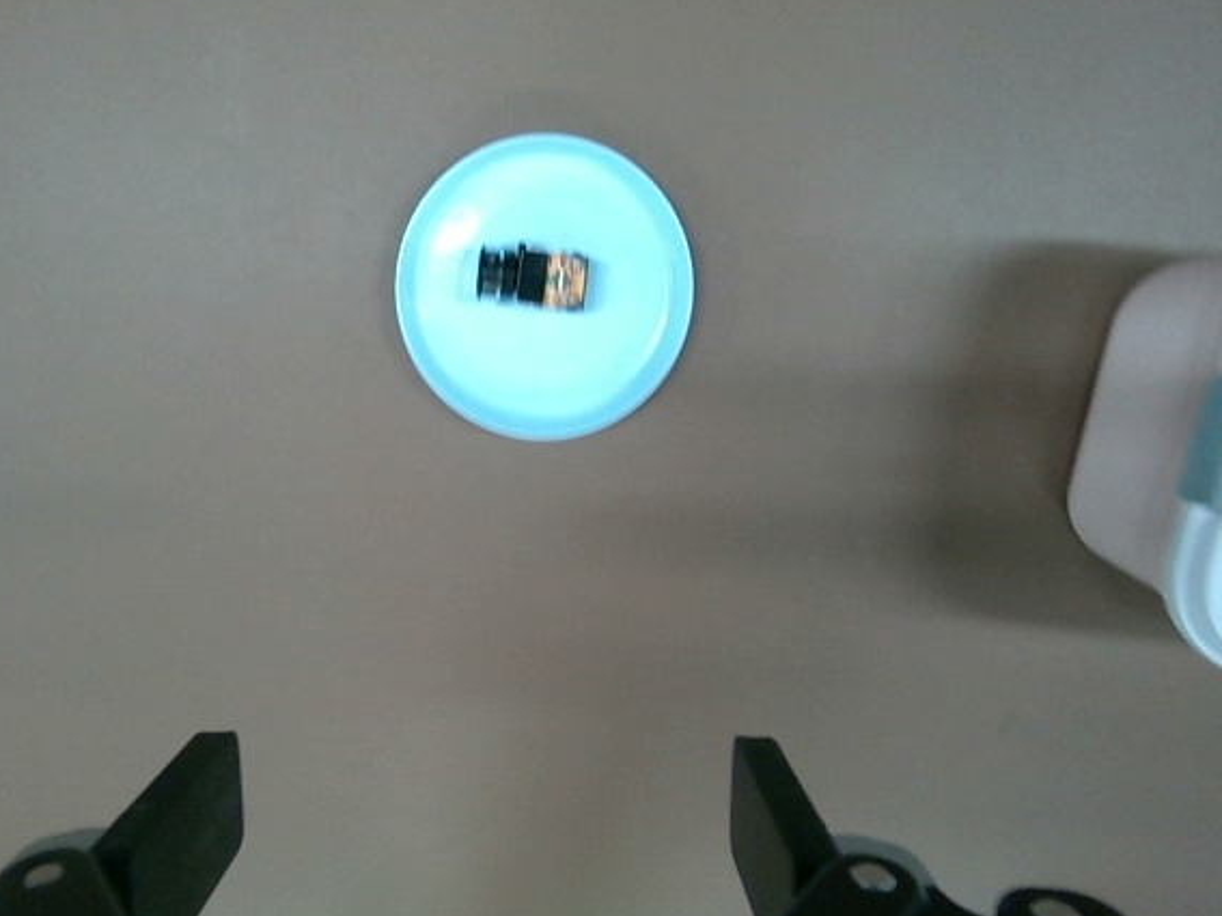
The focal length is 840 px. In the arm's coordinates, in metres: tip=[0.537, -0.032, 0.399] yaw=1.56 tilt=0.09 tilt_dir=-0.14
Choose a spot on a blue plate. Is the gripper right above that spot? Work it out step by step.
Blue plate: pixel (529, 371)
Going straight down, the gripper lands at: (531, 450)
Gap right in the picture ~ -0.001 m
Gap up in the picture ~ 0.054 m
Picture right, in the arm's axes = (cos(yaw), sin(yaw)) = (cos(1.56), sin(1.56)) = (0.011, 1.000)
Picture up, in the arm's axes = (-sin(yaw), cos(yaw)) = (-1.000, 0.011)
Move = gap right * picture right + gap up * picture up = -0.001 * (0.011, 1.000) + 0.054 * (-1.000, 0.011) = (-0.054, 0.000) m
New position = tip + move = (0.537, -0.032) + (-0.054, 0.000) = (0.483, -0.032) m
Length of the move = sqrt((-0.054)**2 + 0.000**2) = 0.054 m
Lined up (within 0.02 m)? 0.054 >= 0.02, so no
